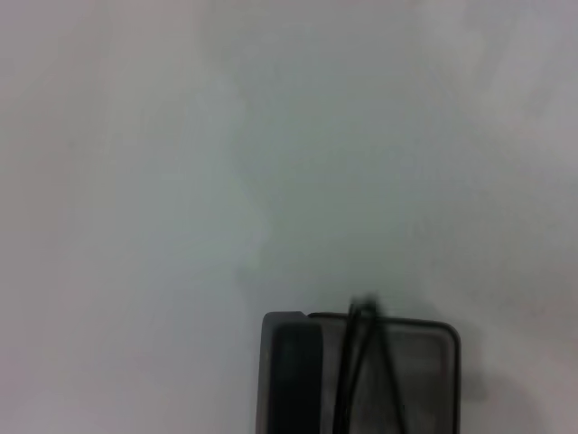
Prompt: Can you tell how far the surface at (17, 182) is from the camera in centimetres? Round it. Number only.
Response: 34

Prompt: How far apart, point to point, are the surface at (404, 356) and the surface at (452, 197) in centimetres? Round it. Number only.
Response: 7

Prompt: What's the camera depth reading for the surface at (94, 175) in centimetres? Round it. Number only.
Response: 32

